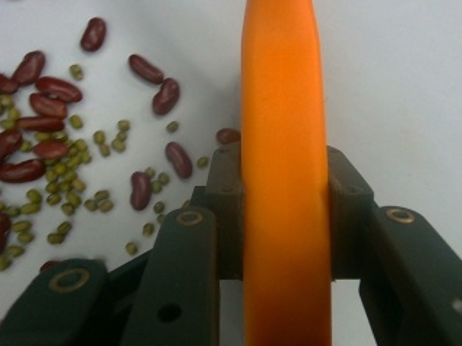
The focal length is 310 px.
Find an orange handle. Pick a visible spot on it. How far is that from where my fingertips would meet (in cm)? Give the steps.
Where the fingertips would meet: pixel (276, 197), depth ≈ 11.2 cm
Orange handle: pixel (288, 260), depth ≈ 6.4 cm
Forward = object depth - fingertip depth = 6.4 - 11.2 = -4.8 cm
Right of the fingertips ≈ -0.2 cm
Down from the fingertips ≈ 0.9 cm
Total distance = √(forward² + right² + down²) = √((-4.8)² + (-0.2)² + 0.9²) = 4.9 cm
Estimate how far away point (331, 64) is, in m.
0.16
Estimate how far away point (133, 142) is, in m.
0.13
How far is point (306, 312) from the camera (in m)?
0.07
